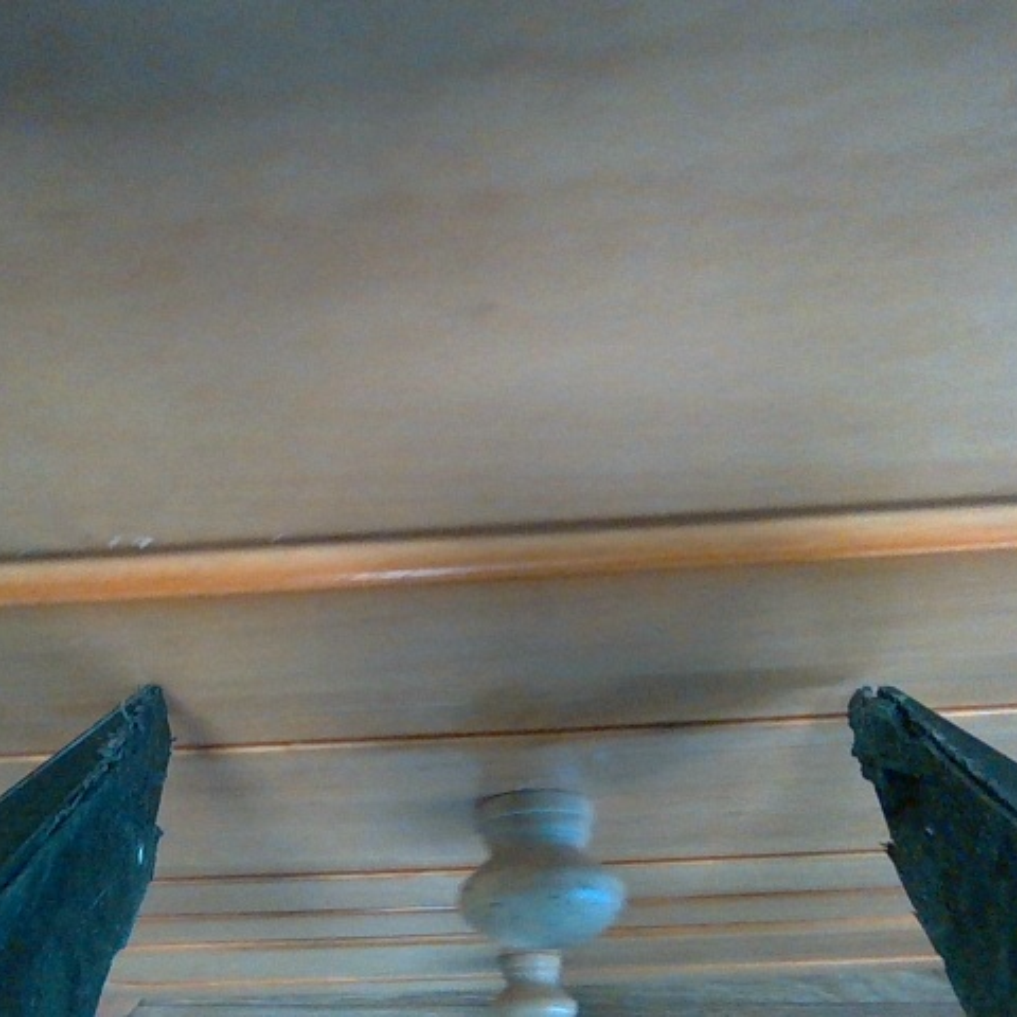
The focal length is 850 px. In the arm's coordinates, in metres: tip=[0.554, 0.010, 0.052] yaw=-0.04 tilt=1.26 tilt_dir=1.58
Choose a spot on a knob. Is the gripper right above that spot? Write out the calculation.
Knob: pixel (539, 890)
Spot straight below the gripper: (499, 707)
Error right in the image ≈ 0.003 m
Error up in the image ≈ -0.007 m
Image right, in the arm's axes = (cos(yaw), sin(yaw)) = (cos(-0.04), sin(-0.04)) = (0.999, -0.040)
Image up, in the arm's axes = (-sin(yaw), cos(yaw)) = (0.040, 0.999)
Move = error right · image right + error up · image up = 0.003 · (0.999, -0.040) + (-0.007) · (0.040, 0.999) = (0.003, -0.007) m
New position = tip + move = (0.554, 0.010) + (0.003, -0.007) = (0.557, 0.003) m
Distance to move = √(0.003² + (-0.007)²) = 0.008 m
Lined up (within 0.02 m)? 0.008 < 0.02, so yes
